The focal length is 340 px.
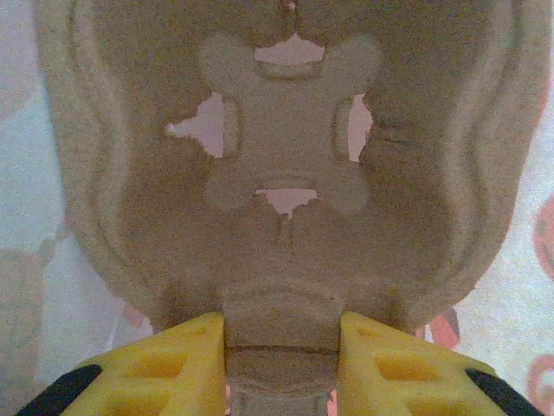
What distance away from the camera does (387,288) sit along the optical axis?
8.5 cm

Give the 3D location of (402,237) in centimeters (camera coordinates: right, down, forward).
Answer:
(3.3, 0.8, 8.9)

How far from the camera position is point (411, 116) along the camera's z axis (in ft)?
0.269

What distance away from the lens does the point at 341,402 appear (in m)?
0.076

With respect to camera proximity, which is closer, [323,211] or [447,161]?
[447,161]

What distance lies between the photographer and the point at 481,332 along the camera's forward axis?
7.56 inches

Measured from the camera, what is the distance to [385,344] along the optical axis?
0.072 metres

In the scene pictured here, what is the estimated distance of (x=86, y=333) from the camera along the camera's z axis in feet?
0.658

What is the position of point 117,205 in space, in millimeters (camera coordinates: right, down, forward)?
(-39, 0, 81)

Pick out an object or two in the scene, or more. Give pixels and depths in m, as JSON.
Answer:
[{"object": "beige moulded pulp carrier", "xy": [286, 173], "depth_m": 0.111}]

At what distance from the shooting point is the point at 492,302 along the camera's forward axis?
18.7 centimetres

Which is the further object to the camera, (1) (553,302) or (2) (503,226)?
(1) (553,302)

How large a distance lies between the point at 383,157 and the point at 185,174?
0.058 meters

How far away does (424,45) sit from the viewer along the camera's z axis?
0.077 m

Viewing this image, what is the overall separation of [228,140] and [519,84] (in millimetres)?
77

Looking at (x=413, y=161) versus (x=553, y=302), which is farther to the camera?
(x=553, y=302)

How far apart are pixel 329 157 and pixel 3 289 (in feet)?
0.671

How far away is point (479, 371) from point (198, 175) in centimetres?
8.7
